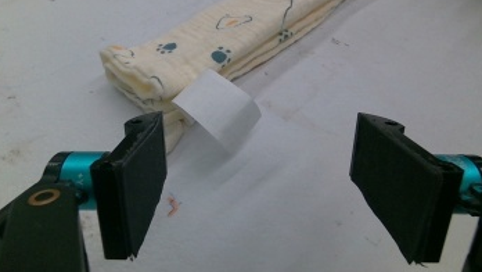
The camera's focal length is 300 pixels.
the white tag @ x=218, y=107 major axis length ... 1.7 inches
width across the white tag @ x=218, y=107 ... 1.2 inches
